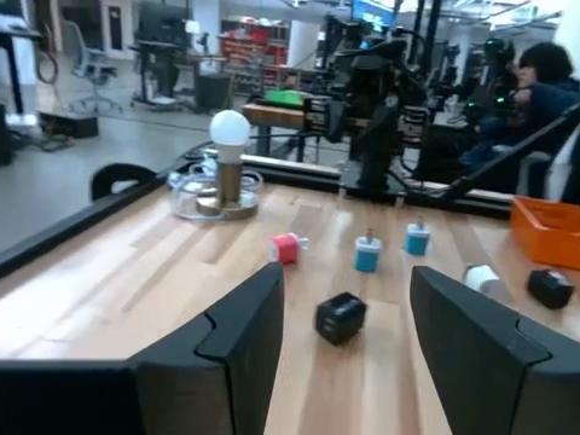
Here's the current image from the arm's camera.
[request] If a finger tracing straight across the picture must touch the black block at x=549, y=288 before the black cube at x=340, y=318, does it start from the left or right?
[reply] right
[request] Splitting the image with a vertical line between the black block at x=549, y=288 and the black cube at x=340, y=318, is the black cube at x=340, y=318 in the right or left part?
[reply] left
